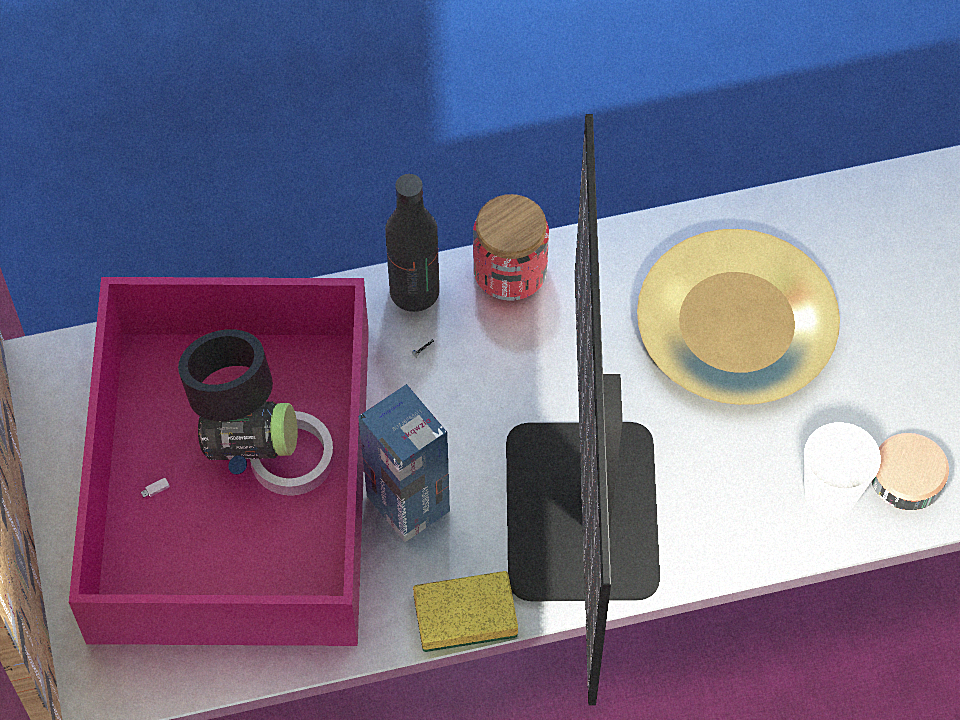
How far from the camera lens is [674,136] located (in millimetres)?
3213

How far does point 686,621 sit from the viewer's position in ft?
11.099

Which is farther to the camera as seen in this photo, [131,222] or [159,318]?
[131,222]

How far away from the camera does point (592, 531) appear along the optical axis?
226.5 centimetres

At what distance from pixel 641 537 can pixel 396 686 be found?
0.875 m

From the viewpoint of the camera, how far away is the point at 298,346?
2689mm

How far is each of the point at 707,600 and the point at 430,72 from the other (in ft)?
2.683

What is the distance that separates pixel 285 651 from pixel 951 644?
1254mm

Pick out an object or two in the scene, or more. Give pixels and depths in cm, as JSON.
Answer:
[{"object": "bottle", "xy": [412, 248], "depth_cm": 259.0}]

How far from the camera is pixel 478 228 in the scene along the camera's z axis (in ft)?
8.667

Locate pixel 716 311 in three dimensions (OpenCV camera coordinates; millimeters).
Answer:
(281, -58, 2709)

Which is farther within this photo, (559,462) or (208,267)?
(208,267)

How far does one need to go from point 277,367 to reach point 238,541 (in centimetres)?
22.6

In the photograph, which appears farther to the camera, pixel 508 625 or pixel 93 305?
pixel 93 305

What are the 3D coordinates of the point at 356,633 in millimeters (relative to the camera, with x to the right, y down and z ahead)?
(-135, 299, 2488)

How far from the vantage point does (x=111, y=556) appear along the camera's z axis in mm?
2560

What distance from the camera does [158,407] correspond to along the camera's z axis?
265.0 cm

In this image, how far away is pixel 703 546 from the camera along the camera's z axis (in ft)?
8.426
